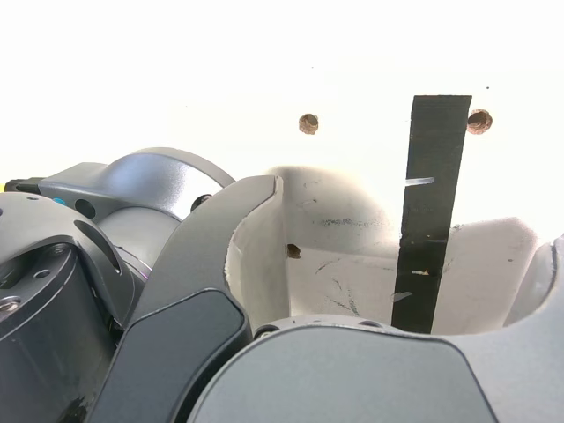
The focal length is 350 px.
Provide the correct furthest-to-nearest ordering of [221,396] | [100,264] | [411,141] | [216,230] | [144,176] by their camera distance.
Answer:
[144,176], [411,141], [100,264], [216,230], [221,396]

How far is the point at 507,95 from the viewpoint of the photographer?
12.2cm

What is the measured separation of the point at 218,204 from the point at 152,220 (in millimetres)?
70

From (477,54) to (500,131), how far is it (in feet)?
0.099

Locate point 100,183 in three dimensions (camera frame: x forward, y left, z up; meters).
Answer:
(0.168, 0.088, 0.014)

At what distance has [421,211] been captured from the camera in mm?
152

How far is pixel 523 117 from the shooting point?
124mm

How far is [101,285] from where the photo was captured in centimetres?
11.3

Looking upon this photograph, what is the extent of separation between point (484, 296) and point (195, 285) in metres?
0.148

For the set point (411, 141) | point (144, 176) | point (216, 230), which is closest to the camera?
point (216, 230)

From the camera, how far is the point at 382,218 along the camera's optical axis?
15.9cm

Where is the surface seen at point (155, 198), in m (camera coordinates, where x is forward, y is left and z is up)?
(0.163, 0.059, 0.006)

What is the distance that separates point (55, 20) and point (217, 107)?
0.088 m

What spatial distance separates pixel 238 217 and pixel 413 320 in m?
0.133

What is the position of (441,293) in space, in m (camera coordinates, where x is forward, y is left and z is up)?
(0.169, -0.080, -0.040)

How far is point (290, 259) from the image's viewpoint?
0.608 feet

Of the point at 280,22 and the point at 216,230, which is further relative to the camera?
the point at 280,22

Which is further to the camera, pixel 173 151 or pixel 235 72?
pixel 173 151

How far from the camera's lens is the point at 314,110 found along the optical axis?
5.68 inches

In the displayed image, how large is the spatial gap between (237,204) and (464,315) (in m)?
0.138

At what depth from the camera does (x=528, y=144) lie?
128mm

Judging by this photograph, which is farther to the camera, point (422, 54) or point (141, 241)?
point (141, 241)

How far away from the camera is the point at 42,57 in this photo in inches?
6.73
